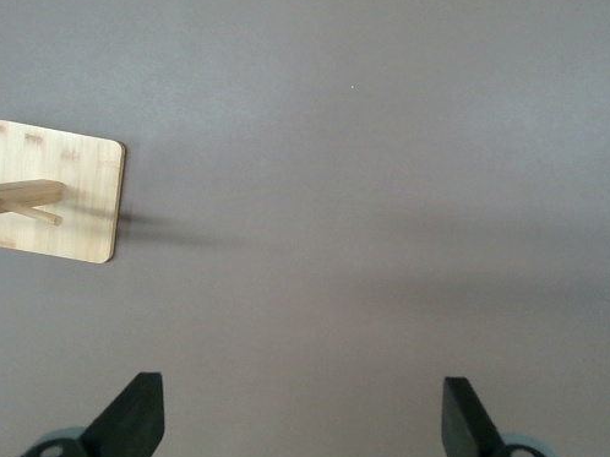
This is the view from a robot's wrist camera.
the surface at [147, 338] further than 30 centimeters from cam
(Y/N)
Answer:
Y.
